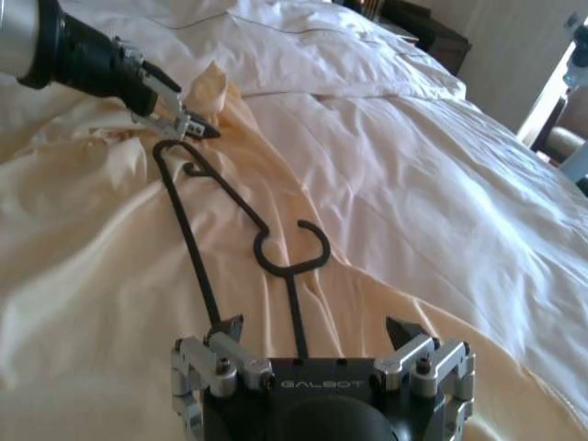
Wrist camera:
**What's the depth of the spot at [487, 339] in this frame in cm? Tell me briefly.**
About 34.8 cm.

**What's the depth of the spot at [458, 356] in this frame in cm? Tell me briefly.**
About 15.6 cm.

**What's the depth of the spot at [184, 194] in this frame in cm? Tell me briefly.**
About 37.1 cm.

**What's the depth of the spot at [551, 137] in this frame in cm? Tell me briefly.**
About 235.3 cm.

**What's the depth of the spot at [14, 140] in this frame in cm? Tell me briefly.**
About 31.7 cm.

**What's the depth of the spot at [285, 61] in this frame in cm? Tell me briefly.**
About 66.3 cm.

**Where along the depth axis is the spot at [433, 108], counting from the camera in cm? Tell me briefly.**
95.1 cm.

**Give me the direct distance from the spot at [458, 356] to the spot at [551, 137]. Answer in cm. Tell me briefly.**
Straight line: 298.2 cm.

